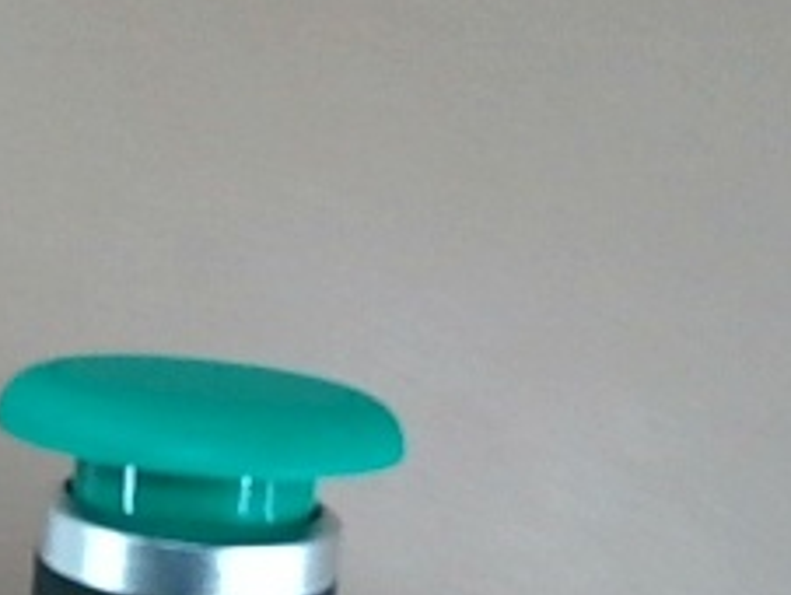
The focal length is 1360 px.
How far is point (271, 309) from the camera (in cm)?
33.5
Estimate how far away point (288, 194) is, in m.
0.336
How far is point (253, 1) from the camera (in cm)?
33.8
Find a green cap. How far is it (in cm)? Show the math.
Position in the image: (194, 414)
Endpoints: (31, 441), (398, 459)
Span in pixels = sqrt((398 - 31)^2 + (459 - 441)^2) = 367 px
Actual span ≈ 3.4 cm
Distance from the camera = focal length * actual span / span in pixels = 1360 * 3.4 / 367 = 12.6 cm
